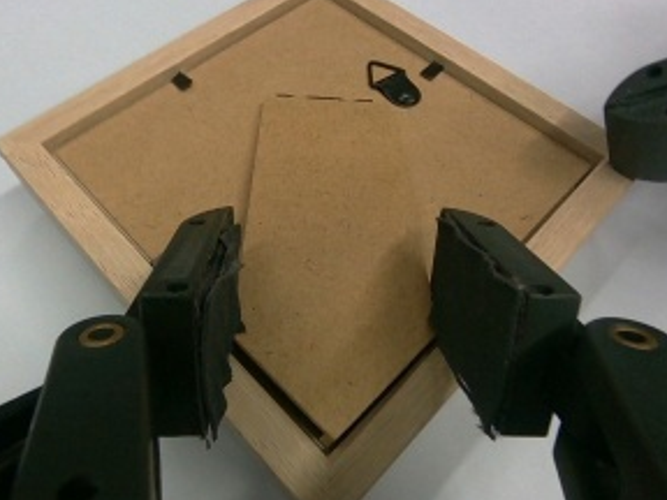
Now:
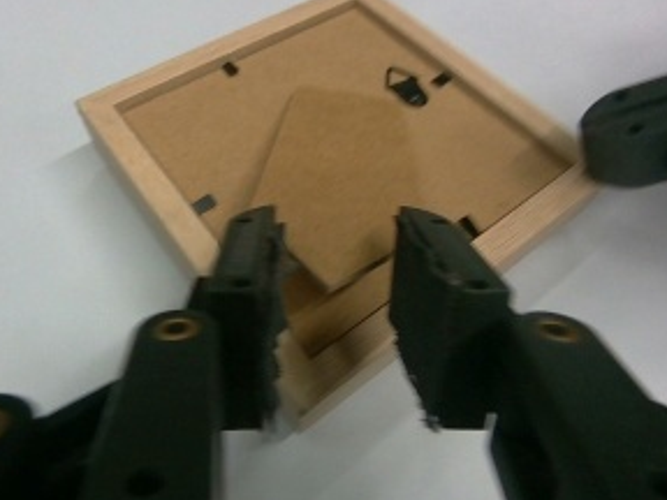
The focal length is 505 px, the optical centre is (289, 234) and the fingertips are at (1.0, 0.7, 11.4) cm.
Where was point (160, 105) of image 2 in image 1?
[101, 136]
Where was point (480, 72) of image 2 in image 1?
[475, 58]
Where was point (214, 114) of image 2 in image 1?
[168, 140]
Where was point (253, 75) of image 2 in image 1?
[210, 86]
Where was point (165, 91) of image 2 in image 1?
[105, 117]
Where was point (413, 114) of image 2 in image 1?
[406, 115]
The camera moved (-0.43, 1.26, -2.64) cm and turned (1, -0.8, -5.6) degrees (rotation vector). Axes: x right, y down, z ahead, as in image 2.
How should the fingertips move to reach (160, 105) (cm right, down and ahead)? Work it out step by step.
Match in image 1: (101, 136)
Lens distortion: small
Corrected for the turn = (101, 136) rotated by (-1, 0.8, 5.6) degrees = (120, 128)
Parallax in x = 120 - 160 = -40 px
Pixels from centre = 120 - 289 = -169 px
Depth = (focal length * move right - pixels from centre * move ahead) / parallax = (505 * (-0.43) - (-169) * (-2.64)) / (-40) = (-217.15 - 446.16) / (-40) = -663.31 / (-40) = 16.6 cm
Right of the camera = (x - centre x) * depth / focal length = (160 - 289) * 16.6 / 505 = -4.2 cm
Down from the camera = (y - centre y) * depth / focal length = (105 - 234) * 16.6 / 505 = -4.2 cm
From the fingertips = (right, down, depth) - fingertips = (-4.2, -4.2, 16.6) - (1.0, 0.7, 11.4) = (-5.2, -4.9, 5.2) cm
Would closing now pinch that exact spot? no
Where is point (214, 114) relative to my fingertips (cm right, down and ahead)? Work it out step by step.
Match in image 1: (168, 140)
Lens distortion: small
Corrected for the turn = (168, 140) rotated by (-1, 0.8, 5.6) degrees = (185, 138)
Parallax in x = 185 - 214 = -29 px
Pixels from centre = 185 - 289 = -104 px
Depth = (focal length * move right - pixels from centre * move ahead) / parallax = (505 * (-0.43) - (-104) * (-2.64)) / (-29) = (-217.15 - 274.56) / (-29) = -491.71 / (-29) = 17.0 cm
Right of the camera = (x - centre x) * depth / focal length = (214 - 289) * 17.0 / 505 = -2.5 cm
Down from the camera = (y - centre y) * depth / focal length = (114 - 234) * 17.0 / 505 = -4.0 cm
From the fingertips = (right, down, depth) - fingertips = (-2.5, -4.0, 17.0) - (1.0, 0.7, 11.4) = (-3.5, -4.7, 5.6) cm
Would closing now pinch that exact spot? no
